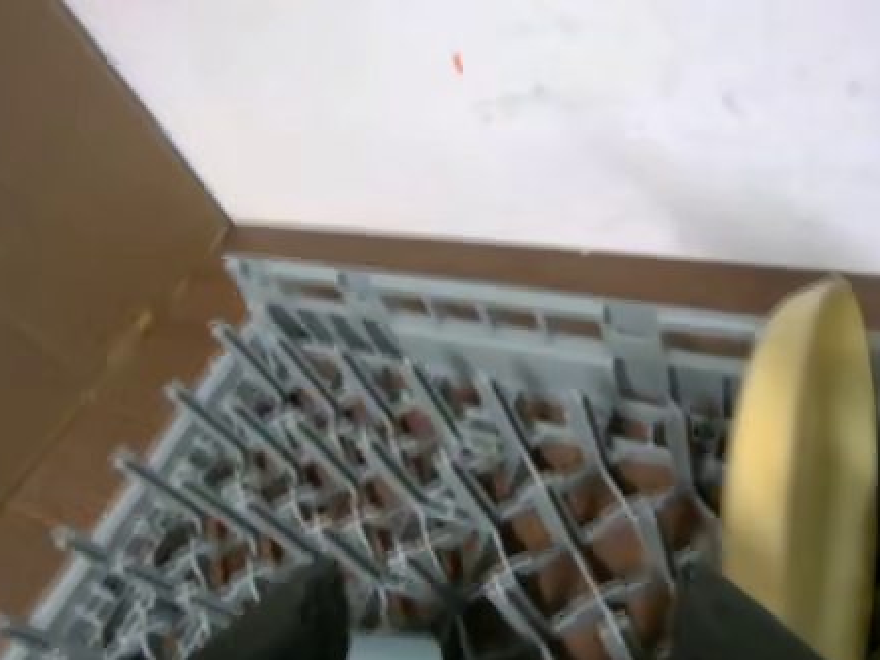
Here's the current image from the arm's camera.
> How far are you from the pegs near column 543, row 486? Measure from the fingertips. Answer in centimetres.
About 30.2 cm
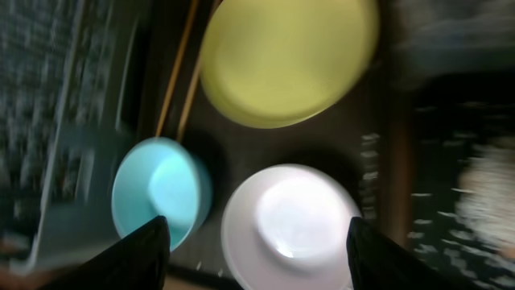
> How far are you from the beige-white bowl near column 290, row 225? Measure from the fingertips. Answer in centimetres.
About 18.0 cm
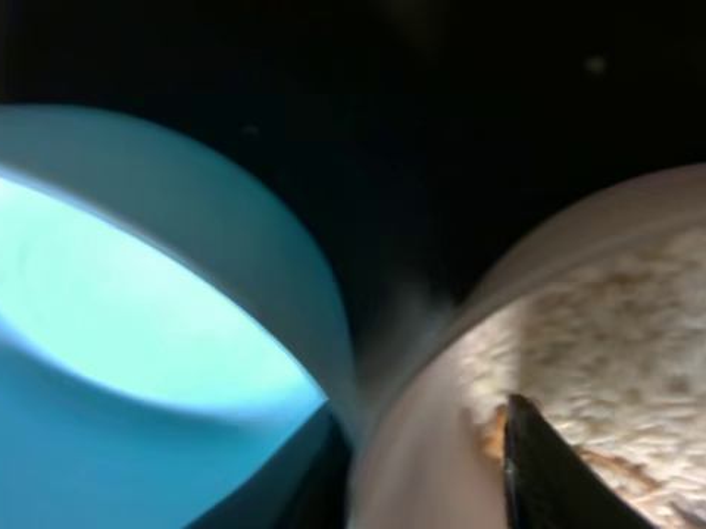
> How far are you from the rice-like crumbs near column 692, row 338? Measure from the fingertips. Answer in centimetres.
About 5.8 cm
